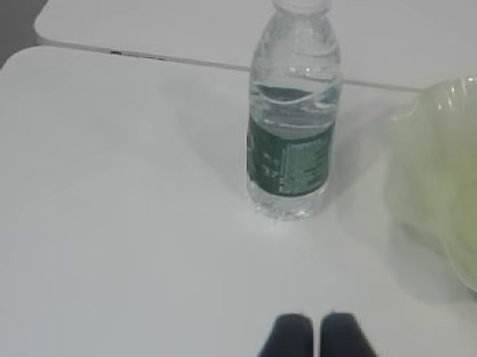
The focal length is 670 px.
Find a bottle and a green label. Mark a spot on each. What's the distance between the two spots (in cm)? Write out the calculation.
Bottle: at (295, 86), depth ~ 39.2 cm
Green label: at (289, 168), depth ~ 42.8 cm
Difference in the image plane ~ 4.7 cm
Depth difference = 42.8 - 39.2 = 3.6 cm
Straight-line distance = sqrt(difference in the image plane**2 + depth difference**2) = sqrt(4.7**2 + 3.6**2) = 5.9 cm
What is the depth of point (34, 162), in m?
0.492
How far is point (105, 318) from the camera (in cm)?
40.7
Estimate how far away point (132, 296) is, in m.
0.419
